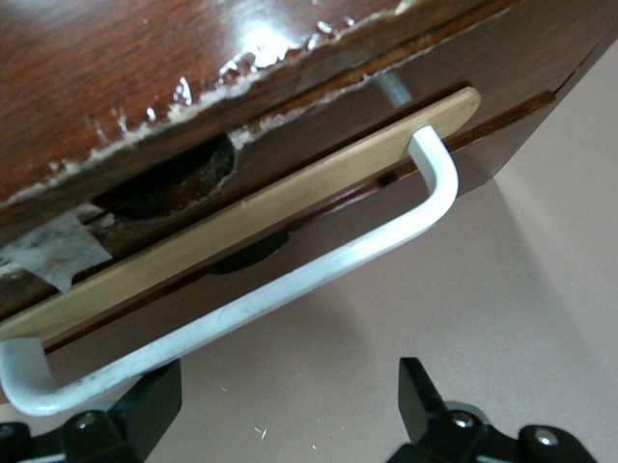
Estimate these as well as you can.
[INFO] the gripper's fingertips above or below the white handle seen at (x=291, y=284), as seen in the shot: below
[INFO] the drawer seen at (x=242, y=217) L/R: left
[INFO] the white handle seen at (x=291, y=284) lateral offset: right: 0.4 cm
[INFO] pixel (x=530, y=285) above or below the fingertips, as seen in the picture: above
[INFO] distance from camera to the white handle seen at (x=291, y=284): 12.0 cm
